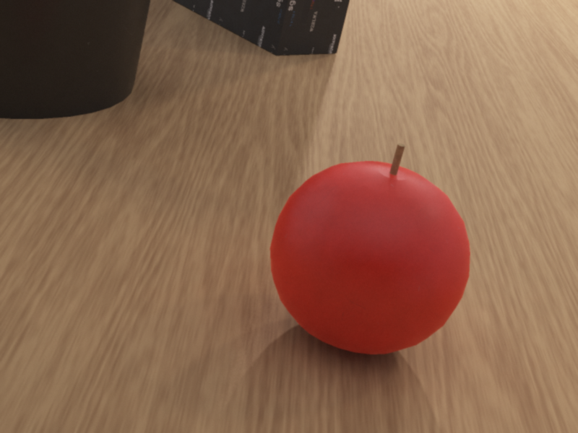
Input: I'd like the distance from the camera to the spot at [423, 274].
Output: 31.4 cm.
Input: I'd like the distance from the camera to the spot at [39, 69].
Output: 45.9 cm.
Input: I'd like the distance from the camera to the spot at [353, 225].
Output: 31.4 cm.
Input: I'd like the distance from the camera to the spot at [212, 315].
Output: 34.7 cm.
Input: I'd like the distance from the camera to the spot at [316, 229].
Output: 31.8 cm.
Input: I'd like the distance from the camera to the spot at [318, 35].
Output: 67.2 cm.
Input: How much distance separates the camera from the spot at [9, 86]?
Output: 45.7 cm.
